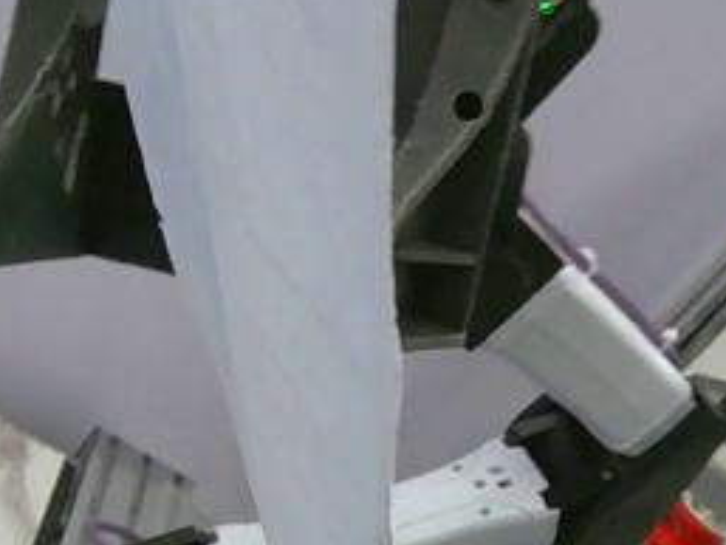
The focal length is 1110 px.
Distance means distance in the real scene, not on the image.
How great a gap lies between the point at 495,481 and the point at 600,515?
0.06 meters

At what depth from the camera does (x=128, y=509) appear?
0.83m

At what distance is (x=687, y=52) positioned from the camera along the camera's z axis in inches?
30.26

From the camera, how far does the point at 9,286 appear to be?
832mm

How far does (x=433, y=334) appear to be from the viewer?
30.2 centimetres

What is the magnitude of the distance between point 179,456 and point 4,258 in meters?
0.63

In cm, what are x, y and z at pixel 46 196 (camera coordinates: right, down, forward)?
(-8.2, -1.9, 30.2)

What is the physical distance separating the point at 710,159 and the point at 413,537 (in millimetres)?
389

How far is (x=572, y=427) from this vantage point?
2.048 ft

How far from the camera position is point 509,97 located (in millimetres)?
304

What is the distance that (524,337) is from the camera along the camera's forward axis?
51.0 centimetres

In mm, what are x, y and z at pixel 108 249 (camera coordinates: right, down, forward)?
(-72, -5, 329)

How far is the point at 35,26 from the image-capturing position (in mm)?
303

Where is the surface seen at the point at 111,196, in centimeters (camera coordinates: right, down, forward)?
(-7.1, -2.1, 32.8)

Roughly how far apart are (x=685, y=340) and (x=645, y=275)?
57 millimetres

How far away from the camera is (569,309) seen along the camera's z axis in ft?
1.66
